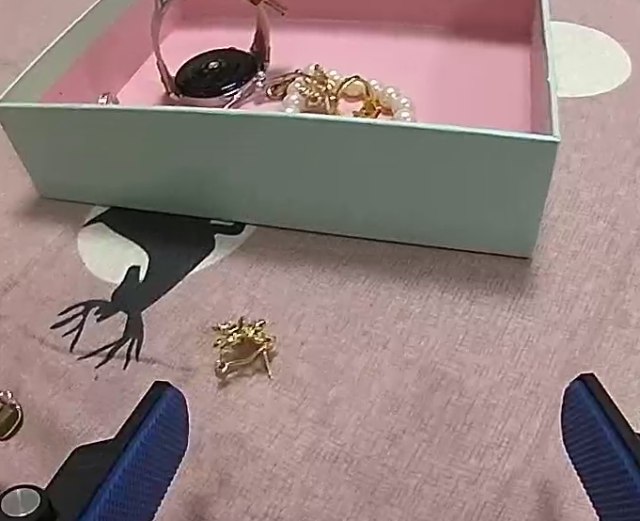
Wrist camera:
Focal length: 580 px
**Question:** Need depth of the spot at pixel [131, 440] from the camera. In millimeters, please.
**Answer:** Relative to the camera, the spot at pixel [131, 440] sits at a depth of 96 mm.

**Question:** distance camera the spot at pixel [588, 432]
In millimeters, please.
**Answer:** The spot at pixel [588, 432] is at a depth of 98 mm.

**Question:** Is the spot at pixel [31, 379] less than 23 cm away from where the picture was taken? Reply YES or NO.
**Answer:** YES

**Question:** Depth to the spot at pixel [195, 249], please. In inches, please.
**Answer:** From the lens, the spot at pixel [195, 249] is about 7.6 in away.

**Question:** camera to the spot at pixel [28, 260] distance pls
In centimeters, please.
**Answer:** Relative to the camera, the spot at pixel [28, 260] sits at a depth of 19.7 cm.

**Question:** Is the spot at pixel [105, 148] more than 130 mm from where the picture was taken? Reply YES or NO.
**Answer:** YES

